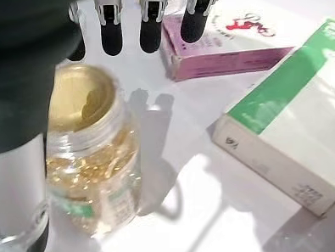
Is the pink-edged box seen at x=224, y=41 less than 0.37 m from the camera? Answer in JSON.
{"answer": true}
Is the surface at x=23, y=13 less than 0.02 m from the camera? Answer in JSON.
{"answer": false}
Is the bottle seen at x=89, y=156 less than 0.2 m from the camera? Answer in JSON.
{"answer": true}
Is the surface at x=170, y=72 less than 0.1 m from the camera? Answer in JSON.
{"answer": false}
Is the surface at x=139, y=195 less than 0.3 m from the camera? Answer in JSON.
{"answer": true}
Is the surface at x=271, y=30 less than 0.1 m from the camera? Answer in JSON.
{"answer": false}
